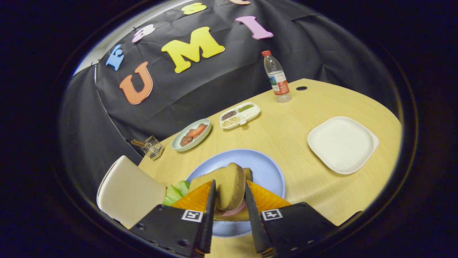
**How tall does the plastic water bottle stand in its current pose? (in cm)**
23.0 cm

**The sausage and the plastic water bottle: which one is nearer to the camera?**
The plastic water bottle

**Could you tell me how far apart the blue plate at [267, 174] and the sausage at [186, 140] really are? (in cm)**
38.0 cm

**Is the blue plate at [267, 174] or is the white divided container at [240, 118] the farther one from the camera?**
The white divided container

